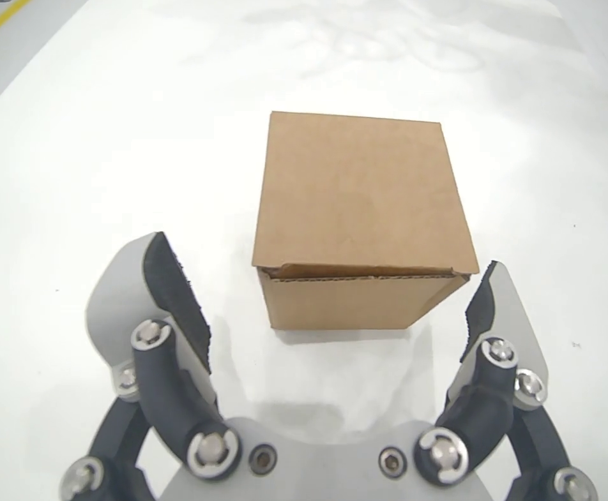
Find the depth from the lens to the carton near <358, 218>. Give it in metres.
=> 0.110m or so.
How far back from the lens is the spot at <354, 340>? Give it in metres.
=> Its depth is about 0.171m.
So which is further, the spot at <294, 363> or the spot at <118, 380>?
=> The spot at <294, 363>, I'd say.
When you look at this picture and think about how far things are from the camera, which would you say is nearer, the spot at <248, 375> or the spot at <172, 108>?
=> The spot at <248, 375> is closer to the camera.
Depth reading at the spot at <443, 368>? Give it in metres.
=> Around 0.163m.
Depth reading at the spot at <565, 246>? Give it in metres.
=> Roughly 0.197m.
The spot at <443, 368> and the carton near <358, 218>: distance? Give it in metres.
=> 0.109m
